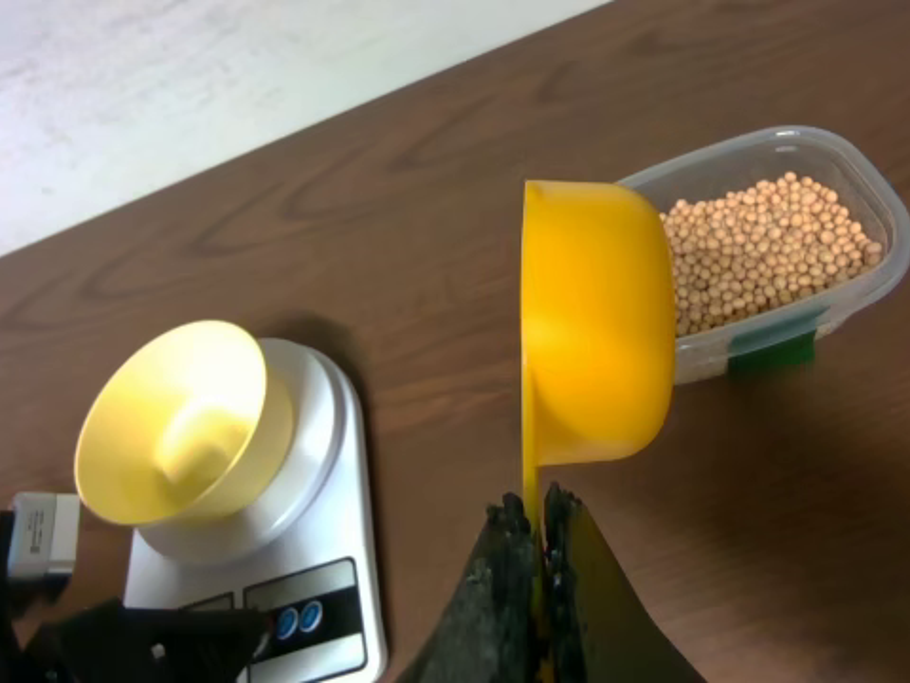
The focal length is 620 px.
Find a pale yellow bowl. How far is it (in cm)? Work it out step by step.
Pixel: (182, 444)
Edge pixels: (83, 431), (291, 412)
Apparent span = √((291 - 83)² + (431 - 412)²) = 209 px
Real span ≈ 11.8 cm
Depth = focal length × real span / apparent span = 620 × 11.8 / 209 = 35.0 cm
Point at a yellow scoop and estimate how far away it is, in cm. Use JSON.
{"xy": [596, 332], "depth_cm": 9.5}
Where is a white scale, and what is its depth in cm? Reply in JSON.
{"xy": [281, 560], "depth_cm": 33.3}
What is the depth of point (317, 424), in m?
0.36
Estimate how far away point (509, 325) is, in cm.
40.3
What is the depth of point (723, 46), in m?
0.49
